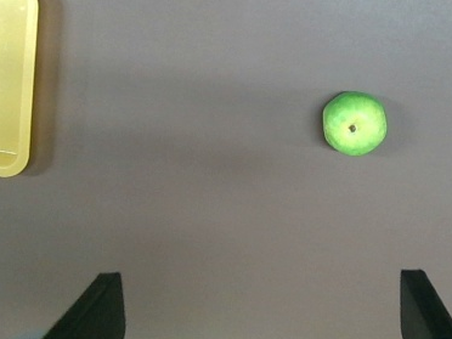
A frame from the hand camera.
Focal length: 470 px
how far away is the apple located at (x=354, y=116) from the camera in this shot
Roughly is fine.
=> 22 inches
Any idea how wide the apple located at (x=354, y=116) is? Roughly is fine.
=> 3 inches
